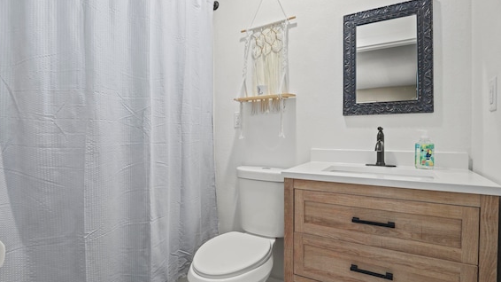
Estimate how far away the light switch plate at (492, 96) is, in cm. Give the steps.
Edge pixels: (492, 77), (492, 111)
Physical size ≈ 13.0 cm
Size in pixels = 111 - 77 = 34 px
Focal length ≈ 270 px
Depth = focal length * physical size / size in pixels = 270 * 13.0 / 34 = 103.2 cm
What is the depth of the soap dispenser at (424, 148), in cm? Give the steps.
Edge pixels: (424, 131), (424, 169)
Physical size ≈ 18.6 cm
Size in pixels = 169 - 131 = 38 px
Depth = focal length * physical size / size in pixels = 270 * 18.6 / 38 = 132.2 cm
